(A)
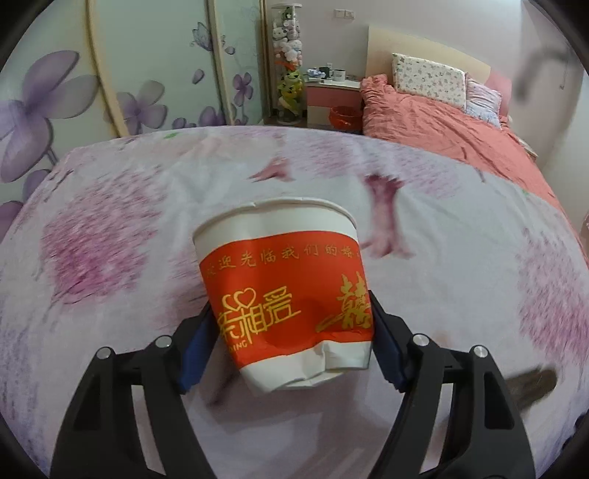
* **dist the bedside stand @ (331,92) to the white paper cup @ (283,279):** 1794 millimeters.
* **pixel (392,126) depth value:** 883 millimeters.
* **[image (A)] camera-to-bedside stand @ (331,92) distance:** 1439 millimeters.
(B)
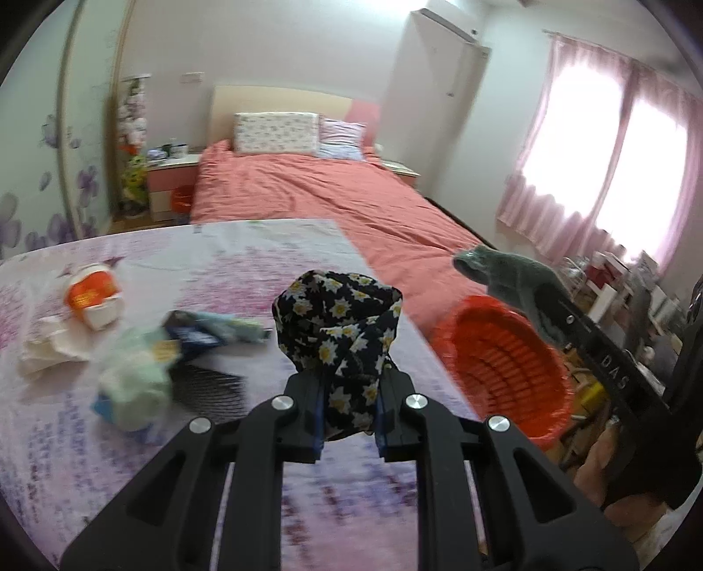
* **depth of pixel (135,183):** 1483 millimeters.
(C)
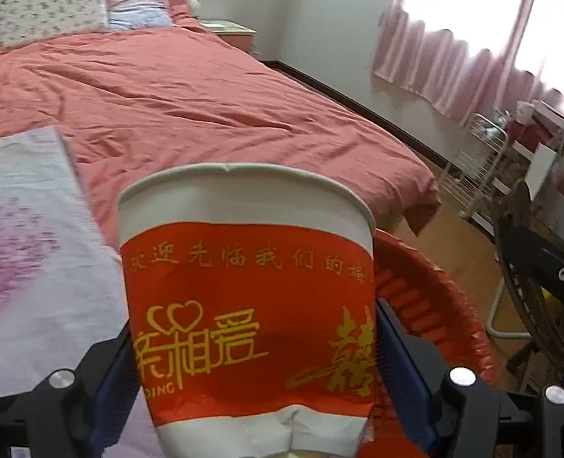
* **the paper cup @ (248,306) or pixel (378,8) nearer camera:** The paper cup @ (248,306).
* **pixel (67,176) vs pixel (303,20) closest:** Pixel (67,176).
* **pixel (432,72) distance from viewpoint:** 2053 millimeters.
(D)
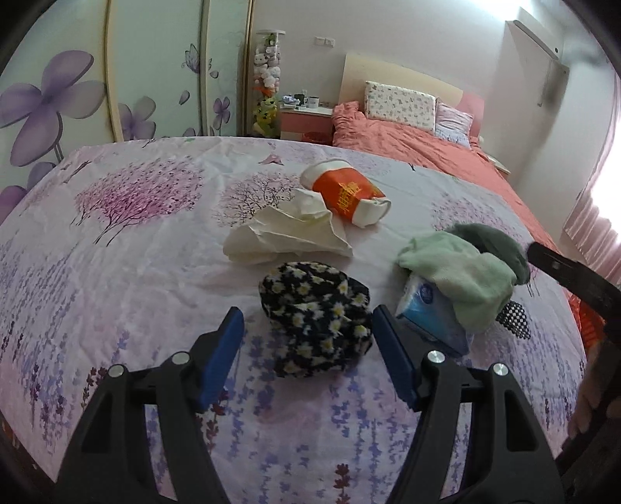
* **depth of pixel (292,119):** 1739 millimeters.
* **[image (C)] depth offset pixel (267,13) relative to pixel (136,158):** 1824 millimeters.
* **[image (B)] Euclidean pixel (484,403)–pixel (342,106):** 2383 millimeters.
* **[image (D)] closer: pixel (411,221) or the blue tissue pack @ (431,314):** The blue tissue pack @ (431,314).
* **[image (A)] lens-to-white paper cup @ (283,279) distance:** 83 millimeters.
